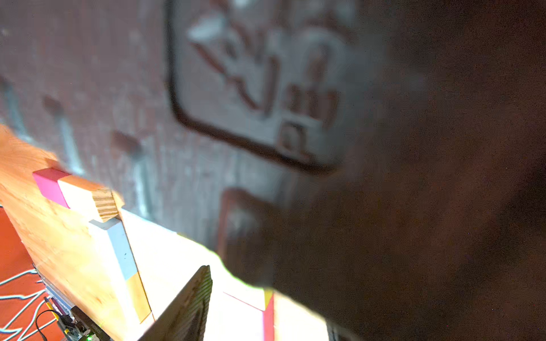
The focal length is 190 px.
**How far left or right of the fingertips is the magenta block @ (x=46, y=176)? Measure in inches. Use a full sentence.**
The left/right gap between the gripper fingers and the magenta block @ (x=46, y=176) measures 9.2 inches left.

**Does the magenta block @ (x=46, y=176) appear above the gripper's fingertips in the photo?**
Yes.

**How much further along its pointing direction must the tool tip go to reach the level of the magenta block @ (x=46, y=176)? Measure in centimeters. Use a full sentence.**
The magenta block @ (x=46, y=176) lies ahead of the gripper tips, along the gripper axis, by 10.9 centimeters.

